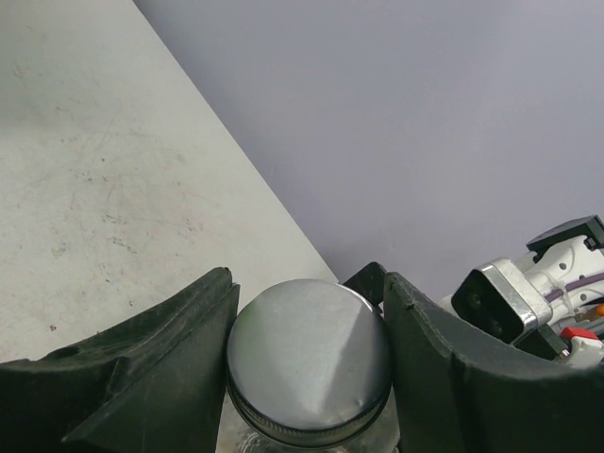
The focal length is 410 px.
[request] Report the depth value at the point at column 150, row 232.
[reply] Depth: 49cm.
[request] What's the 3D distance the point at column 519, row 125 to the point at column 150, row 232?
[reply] Around 59cm, point to point.
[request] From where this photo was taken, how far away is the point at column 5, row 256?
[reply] I'd estimate 35cm.
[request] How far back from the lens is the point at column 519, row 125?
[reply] Depth: 66cm.
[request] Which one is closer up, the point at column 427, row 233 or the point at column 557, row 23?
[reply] Closer: the point at column 557, row 23
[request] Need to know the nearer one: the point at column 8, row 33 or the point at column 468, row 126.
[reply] That's the point at column 8, row 33.
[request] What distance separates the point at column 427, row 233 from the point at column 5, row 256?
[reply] It comes to 63cm.
